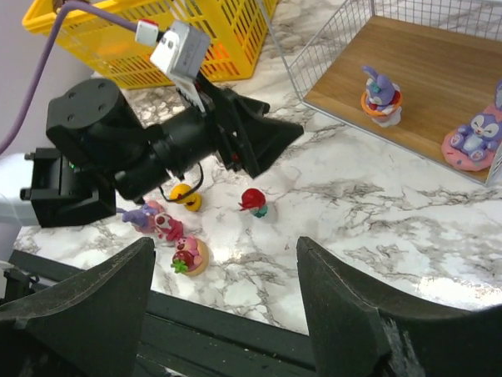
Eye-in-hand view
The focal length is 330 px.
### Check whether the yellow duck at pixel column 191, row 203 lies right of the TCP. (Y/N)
N

